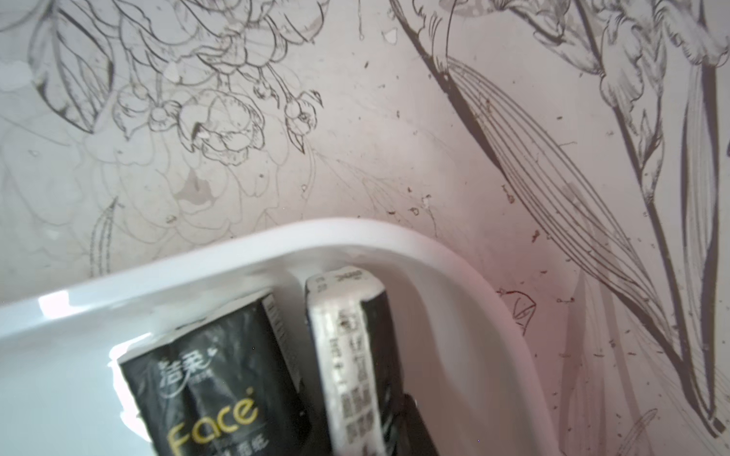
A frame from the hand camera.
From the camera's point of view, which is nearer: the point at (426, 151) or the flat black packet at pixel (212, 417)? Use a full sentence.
Between the point at (426, 151) and the flat black packet at pixel (212, 417), the one more in the foreground is the flat black packet at pixel (212, 417).
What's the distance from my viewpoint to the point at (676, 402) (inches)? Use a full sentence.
The picture puts the point at (676, 402) at a depth of 6.6in.
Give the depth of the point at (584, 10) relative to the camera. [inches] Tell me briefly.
The point at (584, 10) is at a depth of 6.7in.
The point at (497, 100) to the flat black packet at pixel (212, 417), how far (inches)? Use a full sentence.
Going straight from the point at (497, 100) to the flat black packet at pixel (212, 417) covers 6.6in.
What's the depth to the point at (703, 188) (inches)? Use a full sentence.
Seen from the camera, the point at (703, 188) lies at a depth of 7.1in.
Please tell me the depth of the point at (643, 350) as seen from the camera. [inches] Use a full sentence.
Looking through the camera, the point at (643, 350) is about 6.5in away.
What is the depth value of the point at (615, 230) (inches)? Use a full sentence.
The picture puts the point at (615, 230) at a depth of 6.5in.
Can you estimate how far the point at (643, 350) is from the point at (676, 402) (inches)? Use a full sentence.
The distance separating the point at (676, 402) and the point at (643, 350) is roughly 1.3in.
